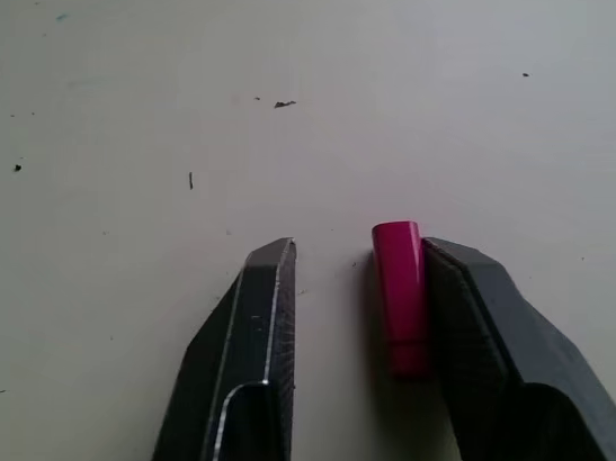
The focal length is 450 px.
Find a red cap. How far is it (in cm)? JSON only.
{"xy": [399, 295], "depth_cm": 8.6}
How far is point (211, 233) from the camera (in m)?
0.11
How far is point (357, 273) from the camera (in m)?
0.10
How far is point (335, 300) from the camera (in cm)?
10.1
